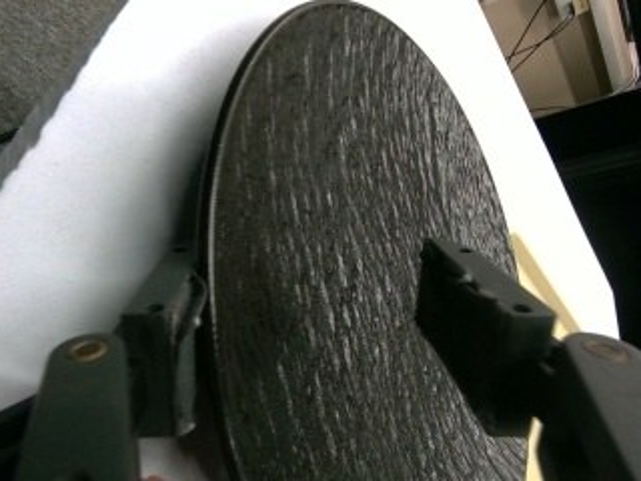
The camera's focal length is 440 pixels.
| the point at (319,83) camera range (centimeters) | 13.2 |
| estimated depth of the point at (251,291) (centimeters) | 9.1 |
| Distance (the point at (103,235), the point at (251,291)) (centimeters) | 3.7 |
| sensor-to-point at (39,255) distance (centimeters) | 8.4 |
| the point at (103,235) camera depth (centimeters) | 9.6 |
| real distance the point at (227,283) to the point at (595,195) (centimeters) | 131.5 |
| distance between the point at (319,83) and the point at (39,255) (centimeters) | 9.0 |
